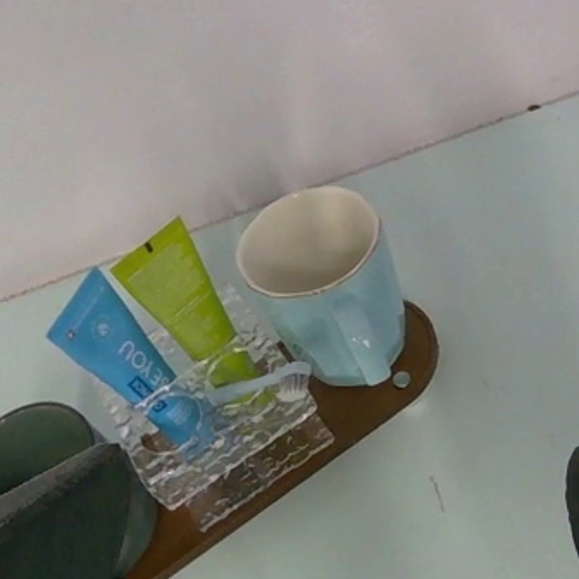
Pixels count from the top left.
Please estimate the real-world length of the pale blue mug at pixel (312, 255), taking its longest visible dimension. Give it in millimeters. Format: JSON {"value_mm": 118}
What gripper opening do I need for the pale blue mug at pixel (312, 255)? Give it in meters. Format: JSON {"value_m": 0.077}
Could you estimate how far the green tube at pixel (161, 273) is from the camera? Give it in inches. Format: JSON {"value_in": 15.4}
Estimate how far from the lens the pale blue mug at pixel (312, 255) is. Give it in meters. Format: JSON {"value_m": 0.436}
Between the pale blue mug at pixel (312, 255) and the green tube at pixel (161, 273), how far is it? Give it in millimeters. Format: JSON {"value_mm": 91}
